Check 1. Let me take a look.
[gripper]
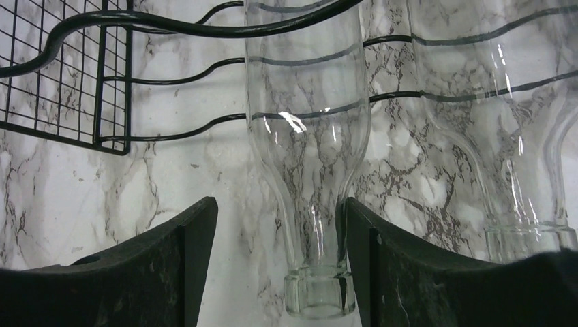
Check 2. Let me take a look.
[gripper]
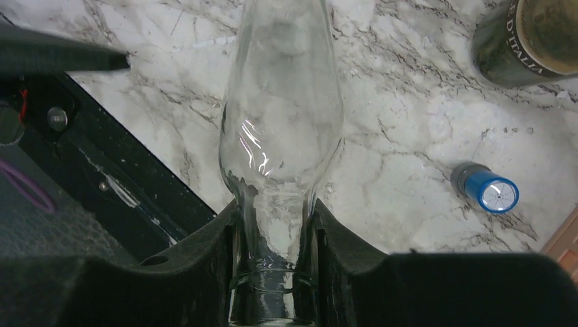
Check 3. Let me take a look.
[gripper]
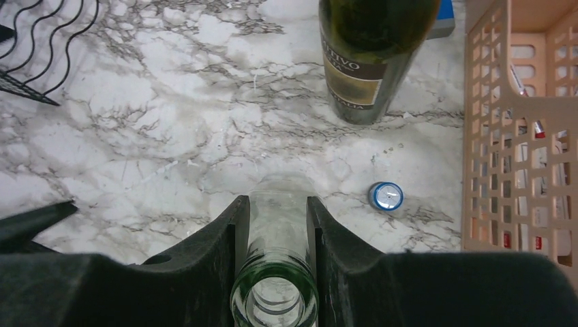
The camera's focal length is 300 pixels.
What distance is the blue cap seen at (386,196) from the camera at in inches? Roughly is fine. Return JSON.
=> {"estimate_in": 11}
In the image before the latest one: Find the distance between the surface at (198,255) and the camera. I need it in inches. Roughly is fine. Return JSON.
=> {"estimate_in": 3}
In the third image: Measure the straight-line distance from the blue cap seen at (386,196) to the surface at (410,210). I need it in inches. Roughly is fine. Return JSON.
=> {"estimate_in": 3}
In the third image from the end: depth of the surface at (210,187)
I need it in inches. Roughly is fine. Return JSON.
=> {"estimate_in": 8}
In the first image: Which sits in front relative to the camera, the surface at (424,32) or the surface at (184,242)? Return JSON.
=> {"estimate": "surface at (184,242)"}
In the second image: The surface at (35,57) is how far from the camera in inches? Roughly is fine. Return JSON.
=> {"estimate_in": 4}
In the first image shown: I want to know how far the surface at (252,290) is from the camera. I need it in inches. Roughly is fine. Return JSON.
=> {"estimate_in": 7}
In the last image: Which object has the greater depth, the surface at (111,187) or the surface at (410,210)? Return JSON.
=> {"estimate": "surface at (111,187)"}
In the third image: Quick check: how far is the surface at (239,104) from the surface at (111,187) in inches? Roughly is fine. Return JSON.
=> {"estimate_in": 8}
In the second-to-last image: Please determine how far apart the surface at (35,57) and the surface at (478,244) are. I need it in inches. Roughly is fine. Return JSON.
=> {"estimate_in": 14}
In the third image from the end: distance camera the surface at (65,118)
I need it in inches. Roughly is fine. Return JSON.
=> {"estimate_in": 9}
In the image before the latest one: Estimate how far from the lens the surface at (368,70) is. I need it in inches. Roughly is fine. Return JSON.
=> {"estimate_in": 11}
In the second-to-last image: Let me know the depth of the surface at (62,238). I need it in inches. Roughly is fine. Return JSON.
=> {"estimate_in": 16}
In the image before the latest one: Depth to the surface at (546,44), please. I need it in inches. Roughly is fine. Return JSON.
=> {"estimate_in": 6}
